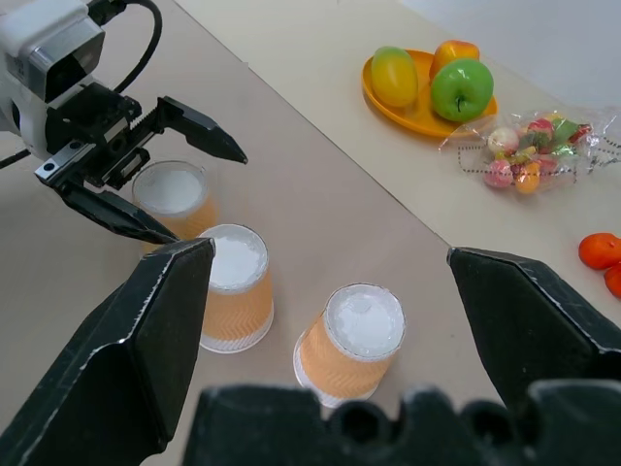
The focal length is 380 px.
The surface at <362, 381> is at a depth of 24.9 cm.
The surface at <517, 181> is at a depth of 44.4 cm.
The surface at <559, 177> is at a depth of 43.2 cm.
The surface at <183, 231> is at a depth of 27.2 cm.
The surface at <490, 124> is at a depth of 47.4 cm.
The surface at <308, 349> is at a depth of 26.9 cm.
